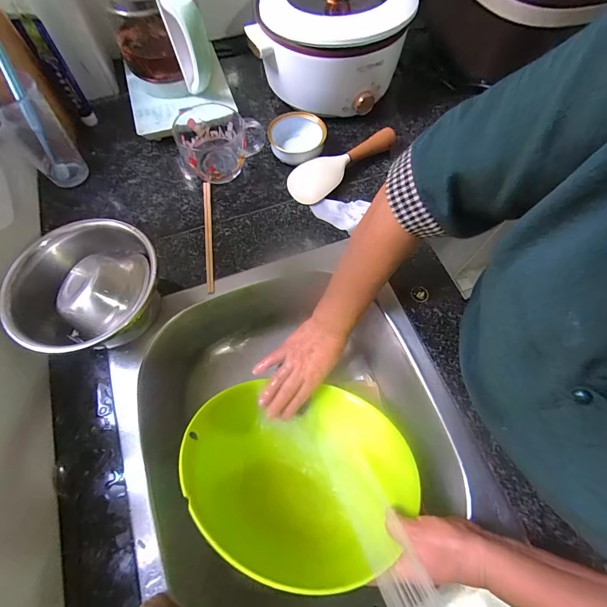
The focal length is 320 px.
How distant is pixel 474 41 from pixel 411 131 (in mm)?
218

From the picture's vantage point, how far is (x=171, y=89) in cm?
58.7

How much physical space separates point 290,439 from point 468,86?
28.19 inches

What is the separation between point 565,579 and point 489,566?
0.056 m

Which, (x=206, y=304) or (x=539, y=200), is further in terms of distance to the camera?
(x=206, y=304)

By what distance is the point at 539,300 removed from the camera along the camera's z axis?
23.1 cm

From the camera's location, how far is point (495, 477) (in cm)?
37.4

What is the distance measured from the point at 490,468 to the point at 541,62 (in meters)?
0.396

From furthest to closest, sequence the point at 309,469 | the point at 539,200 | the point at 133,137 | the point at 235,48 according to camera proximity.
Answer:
1. the point at 235,48
2. the point at 133,137
3. the point at 309,469
4. the point at 539,200

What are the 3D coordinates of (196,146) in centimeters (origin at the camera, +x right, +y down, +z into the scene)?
(-18.6, -27.1, 55.3)

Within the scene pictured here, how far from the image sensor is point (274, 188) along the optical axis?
0.545 m

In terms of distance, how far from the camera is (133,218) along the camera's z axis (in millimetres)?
520

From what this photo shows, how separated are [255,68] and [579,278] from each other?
0.742m

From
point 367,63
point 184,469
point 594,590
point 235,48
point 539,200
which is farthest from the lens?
point 235,48

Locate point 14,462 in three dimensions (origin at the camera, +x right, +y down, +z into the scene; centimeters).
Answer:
(-30.0, 16.5, 33.2)

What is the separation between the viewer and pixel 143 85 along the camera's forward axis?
0.589 metres

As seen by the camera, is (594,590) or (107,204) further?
(107,204)

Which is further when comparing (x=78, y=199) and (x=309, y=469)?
(x=78, y=199)

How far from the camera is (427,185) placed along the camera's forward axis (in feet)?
0.906

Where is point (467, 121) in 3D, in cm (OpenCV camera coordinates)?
(12.8, -14.2, 24.9)

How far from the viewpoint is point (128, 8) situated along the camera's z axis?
47.4 centimetres

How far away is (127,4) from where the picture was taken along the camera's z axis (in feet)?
1.538

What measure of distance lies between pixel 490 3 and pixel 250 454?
776 millimetres
